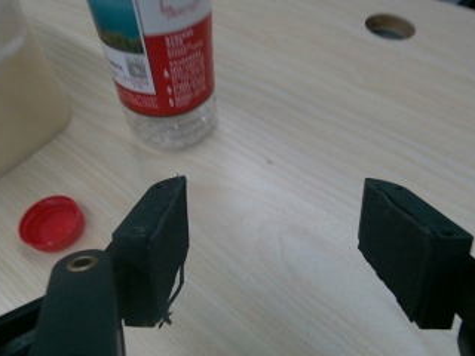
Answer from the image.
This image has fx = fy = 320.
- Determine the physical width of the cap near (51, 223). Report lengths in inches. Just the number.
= 1.4
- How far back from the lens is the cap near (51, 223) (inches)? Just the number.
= 7.6
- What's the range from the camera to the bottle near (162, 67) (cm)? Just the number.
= 16.9
